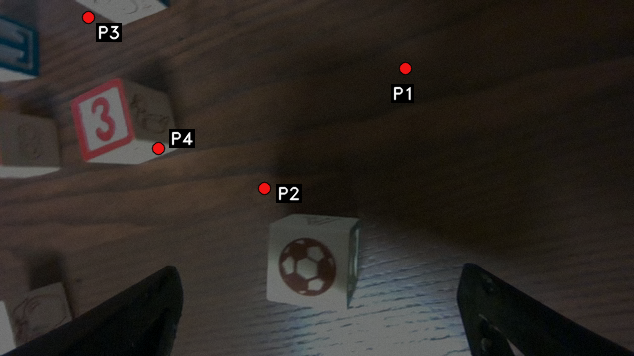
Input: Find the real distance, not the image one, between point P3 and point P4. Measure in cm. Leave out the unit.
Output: 9.5
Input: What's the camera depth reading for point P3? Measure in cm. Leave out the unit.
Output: 17.9
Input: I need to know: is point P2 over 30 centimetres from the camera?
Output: no
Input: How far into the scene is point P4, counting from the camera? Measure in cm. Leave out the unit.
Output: 15.5
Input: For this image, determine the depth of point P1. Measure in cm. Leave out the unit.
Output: 13.5
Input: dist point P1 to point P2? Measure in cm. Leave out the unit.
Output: 8.2
